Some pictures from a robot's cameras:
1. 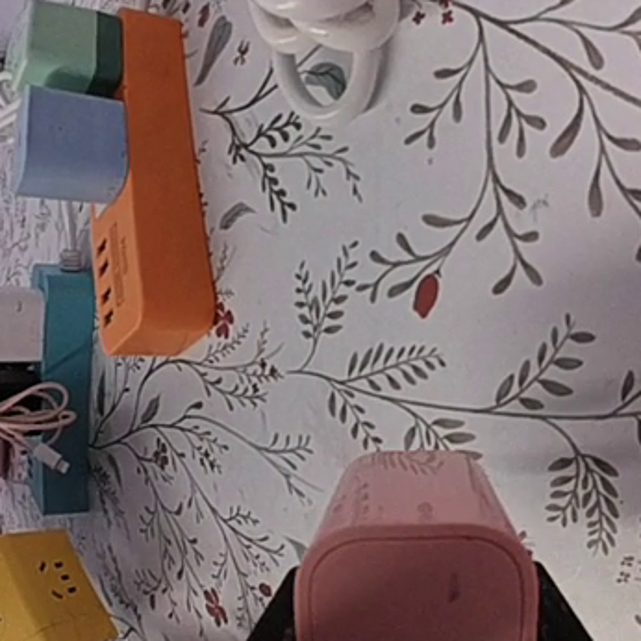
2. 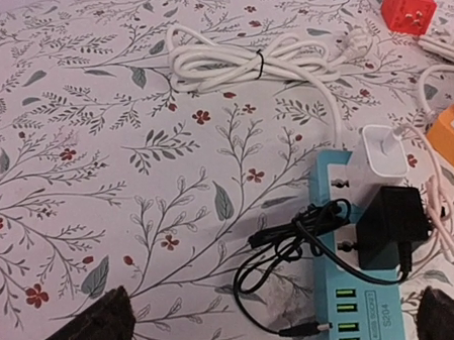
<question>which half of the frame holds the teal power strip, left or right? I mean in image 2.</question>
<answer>right</answer>
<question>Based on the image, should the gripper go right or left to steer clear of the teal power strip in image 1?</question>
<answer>right</answer>
